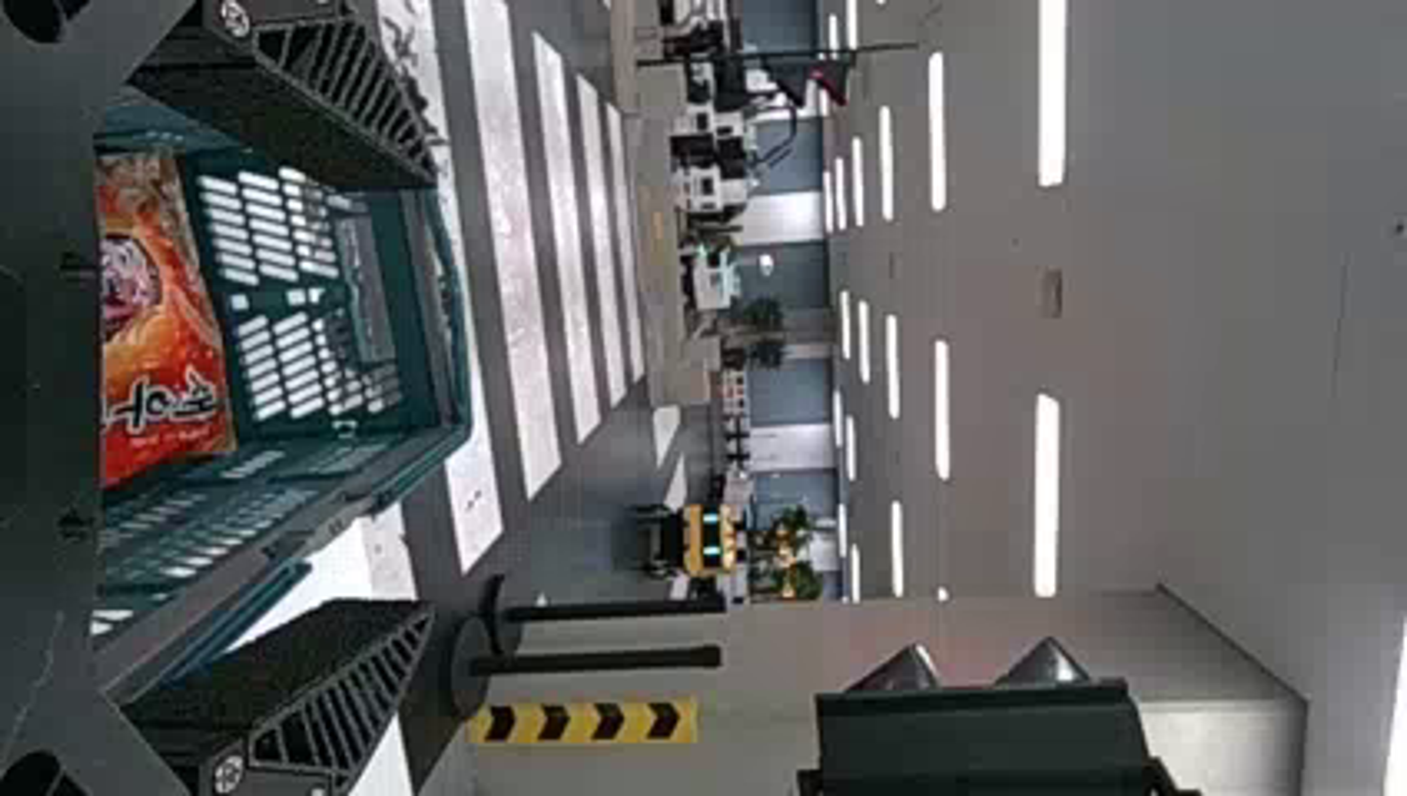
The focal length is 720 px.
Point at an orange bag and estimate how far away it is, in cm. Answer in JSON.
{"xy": [157, 326], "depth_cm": 34.5}
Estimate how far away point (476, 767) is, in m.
2.510
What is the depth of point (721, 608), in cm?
281.7
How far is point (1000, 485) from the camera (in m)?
4.988
